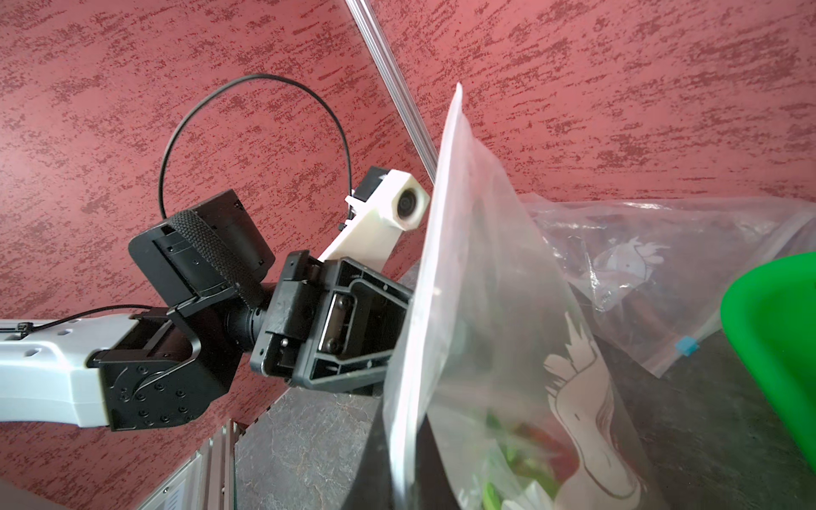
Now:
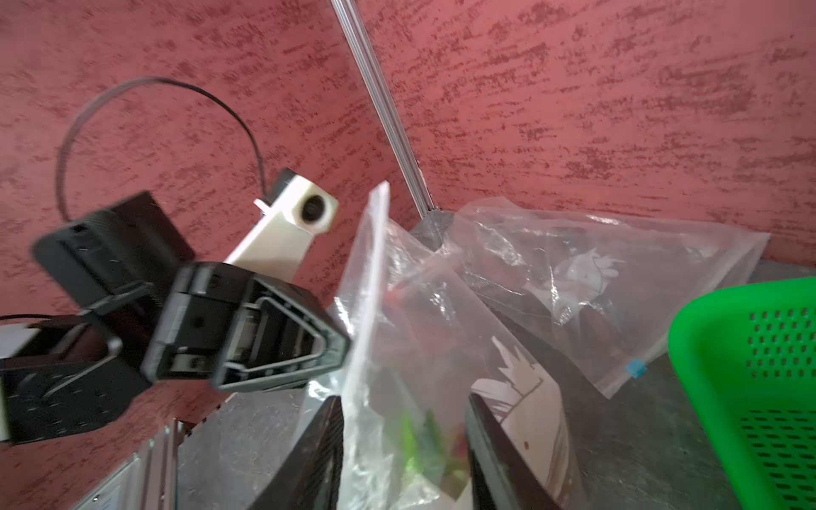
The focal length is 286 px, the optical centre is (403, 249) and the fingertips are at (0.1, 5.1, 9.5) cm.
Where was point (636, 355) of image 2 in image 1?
[687, 333]
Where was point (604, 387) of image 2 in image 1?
[652, 367]
